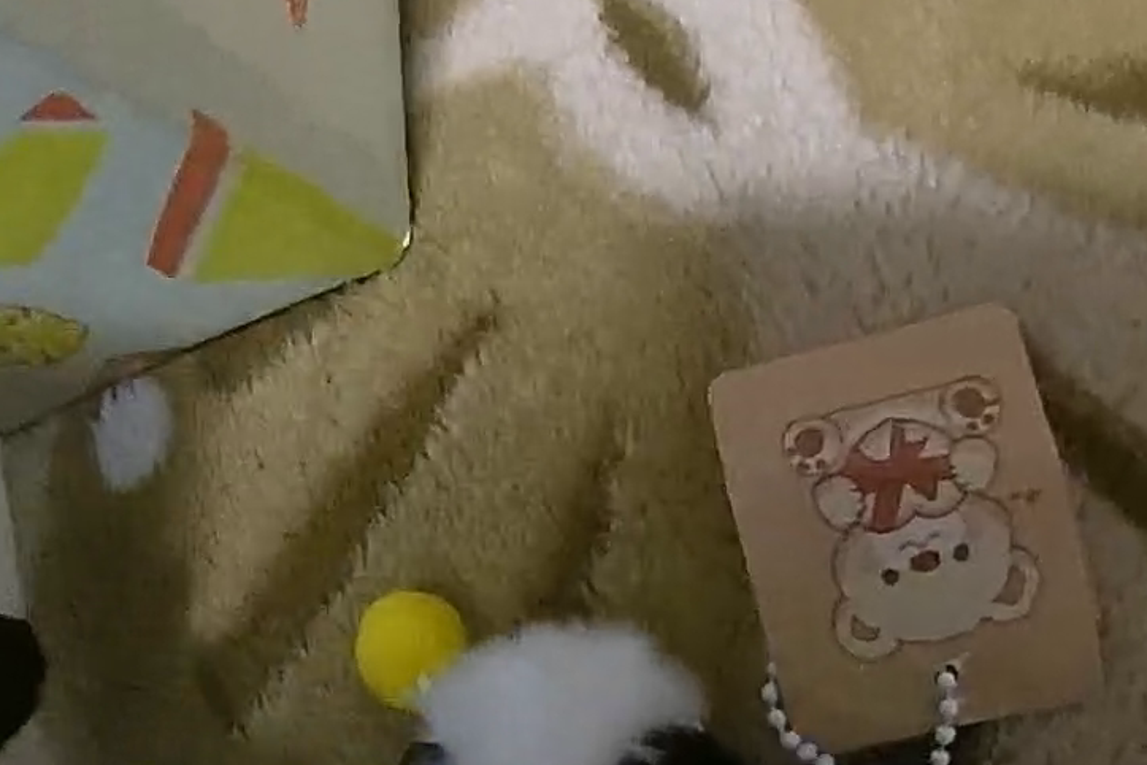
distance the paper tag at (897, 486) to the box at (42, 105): 10.8 cm.
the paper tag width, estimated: 3.9 cm.
